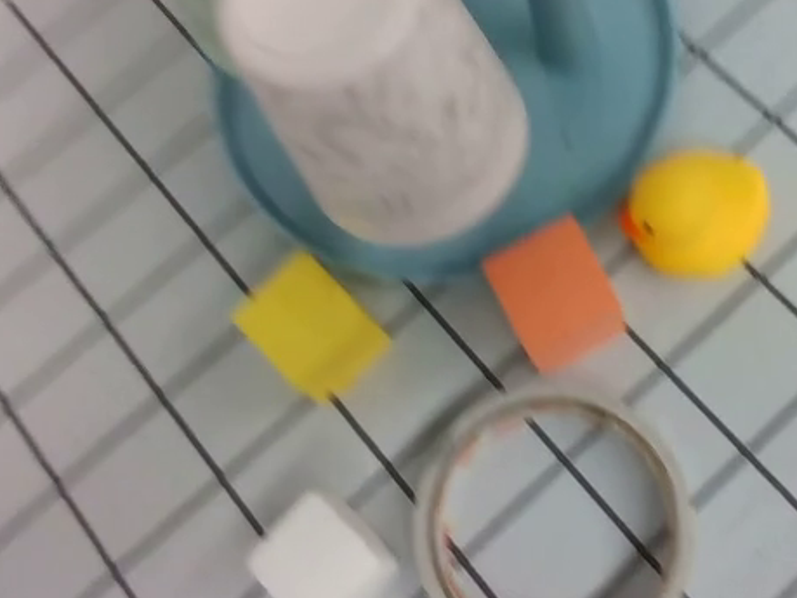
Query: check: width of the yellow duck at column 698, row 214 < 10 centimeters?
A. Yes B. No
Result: A
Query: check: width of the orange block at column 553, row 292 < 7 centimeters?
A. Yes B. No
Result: A
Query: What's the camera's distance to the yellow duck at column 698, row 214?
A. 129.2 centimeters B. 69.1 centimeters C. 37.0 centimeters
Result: C
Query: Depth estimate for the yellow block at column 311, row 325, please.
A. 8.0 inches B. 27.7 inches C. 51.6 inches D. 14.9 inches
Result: D
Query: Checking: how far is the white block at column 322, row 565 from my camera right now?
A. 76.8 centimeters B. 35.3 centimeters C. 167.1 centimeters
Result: B
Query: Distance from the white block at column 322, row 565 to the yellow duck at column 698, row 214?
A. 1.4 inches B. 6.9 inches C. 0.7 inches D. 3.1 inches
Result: B
